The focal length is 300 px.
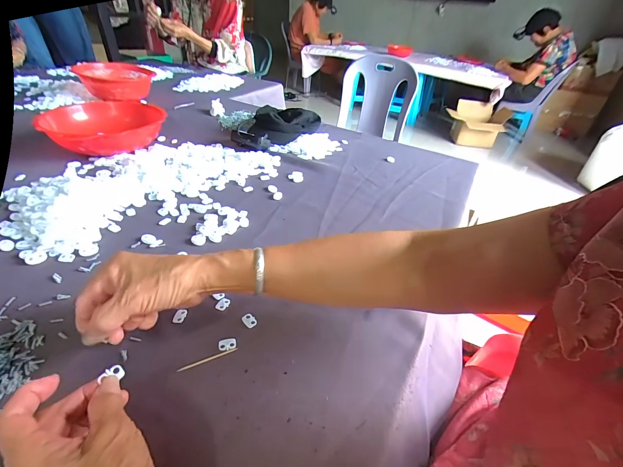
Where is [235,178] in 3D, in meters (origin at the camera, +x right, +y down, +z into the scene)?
(-0.161, -0.116, 0.630)

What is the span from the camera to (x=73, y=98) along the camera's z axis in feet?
3.21

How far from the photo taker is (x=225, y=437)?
26.2 centimetres

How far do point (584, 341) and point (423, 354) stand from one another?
0.559ft

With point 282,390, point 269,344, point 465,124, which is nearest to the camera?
point 282,390

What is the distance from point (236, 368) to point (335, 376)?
0.10 metres

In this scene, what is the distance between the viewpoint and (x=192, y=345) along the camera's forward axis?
329 mm

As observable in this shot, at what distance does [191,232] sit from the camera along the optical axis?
1.598ft

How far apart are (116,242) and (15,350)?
0.586 feet

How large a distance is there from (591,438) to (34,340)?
1.537ft

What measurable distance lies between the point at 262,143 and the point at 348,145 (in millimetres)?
261

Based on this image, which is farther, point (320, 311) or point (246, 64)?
point (246, 64)

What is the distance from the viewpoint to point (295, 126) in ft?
2.61

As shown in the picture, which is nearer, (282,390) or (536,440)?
(536,440)

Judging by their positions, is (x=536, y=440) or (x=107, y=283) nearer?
(x=536, y=440)

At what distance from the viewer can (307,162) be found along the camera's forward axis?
71.6 centimetres

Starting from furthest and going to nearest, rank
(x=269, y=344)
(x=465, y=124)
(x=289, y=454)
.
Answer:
1. (x=465, y=124)
2. (x=269, y=344)
3. (x=289, y=454)

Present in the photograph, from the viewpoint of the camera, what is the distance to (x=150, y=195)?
1.804 feet

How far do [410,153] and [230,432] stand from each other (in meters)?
0.77

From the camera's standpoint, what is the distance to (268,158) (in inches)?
27.87

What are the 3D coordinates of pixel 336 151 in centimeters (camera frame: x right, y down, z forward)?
(6.9, -22.3, 81.1)

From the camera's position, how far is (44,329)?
0.33 metres

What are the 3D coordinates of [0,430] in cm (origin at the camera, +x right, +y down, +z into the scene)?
(-20.4, 12.9, 19.6)
